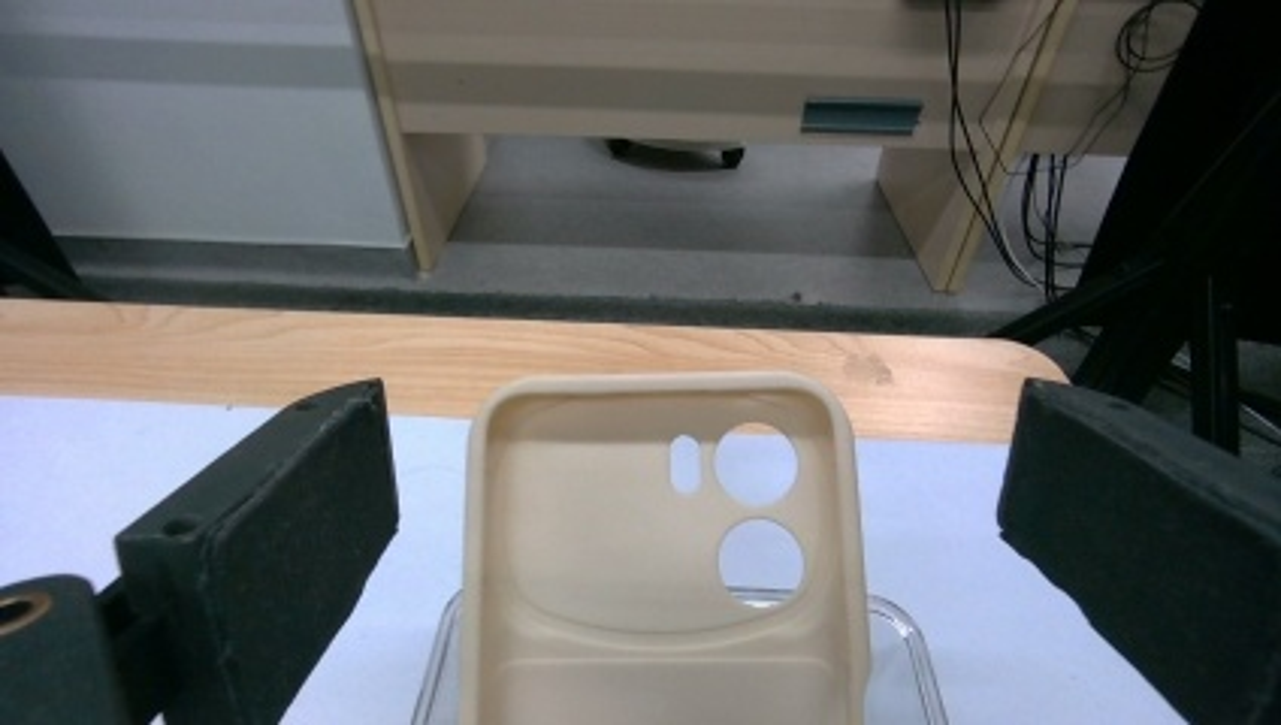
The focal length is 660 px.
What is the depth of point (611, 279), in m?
1.483
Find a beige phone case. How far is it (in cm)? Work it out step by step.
Position in the image: (666, 557)
Edges: (466, 548), (862, 548)
Apparent span = 862 − 466 = 396 px
Physical span ≈ 8.1 cm
Depth = focal length × physical span ÷ apparent span = 660 × 8.1 ÷ 396 = 13.5 cm
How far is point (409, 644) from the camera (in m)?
0.206
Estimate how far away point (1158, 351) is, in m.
1.099
